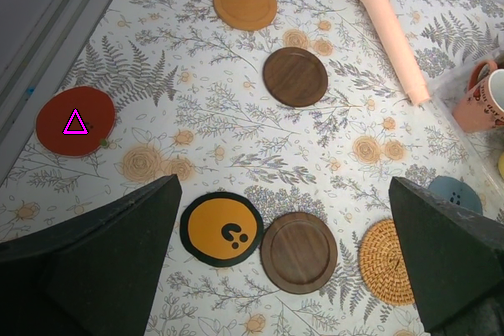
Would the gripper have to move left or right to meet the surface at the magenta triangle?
Should be left.
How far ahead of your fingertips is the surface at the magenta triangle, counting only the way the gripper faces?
I'd say 7.5 inches.
